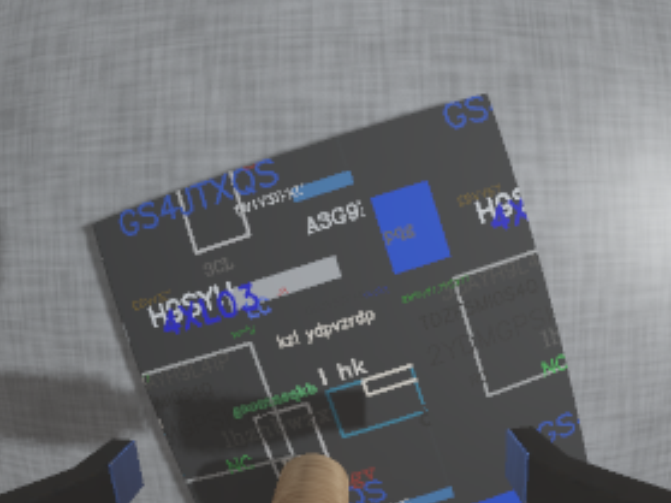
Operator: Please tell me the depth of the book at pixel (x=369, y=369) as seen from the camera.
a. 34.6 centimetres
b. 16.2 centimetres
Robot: b
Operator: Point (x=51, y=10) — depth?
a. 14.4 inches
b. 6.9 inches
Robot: b
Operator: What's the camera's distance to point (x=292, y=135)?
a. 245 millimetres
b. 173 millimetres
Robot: b
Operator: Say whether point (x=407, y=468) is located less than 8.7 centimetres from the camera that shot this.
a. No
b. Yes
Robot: a
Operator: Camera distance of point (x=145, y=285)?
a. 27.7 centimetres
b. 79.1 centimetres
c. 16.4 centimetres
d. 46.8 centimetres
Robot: c
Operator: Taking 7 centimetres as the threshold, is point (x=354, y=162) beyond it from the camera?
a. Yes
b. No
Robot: a
